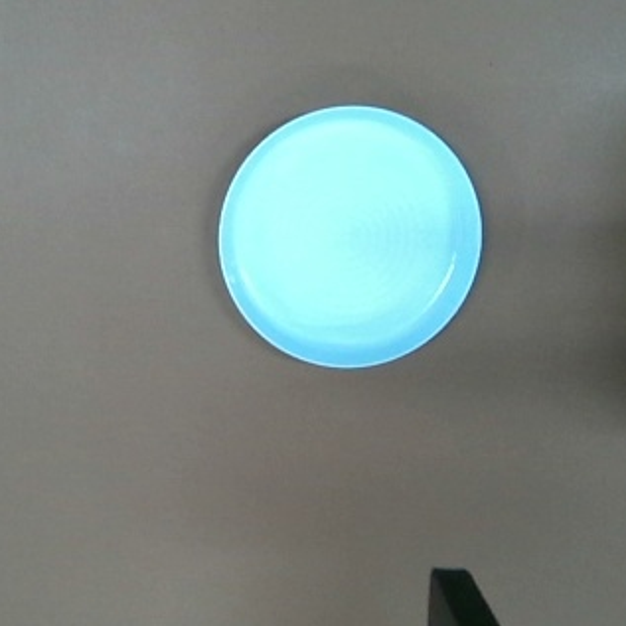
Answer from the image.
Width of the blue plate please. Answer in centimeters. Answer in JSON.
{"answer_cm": 18.6}
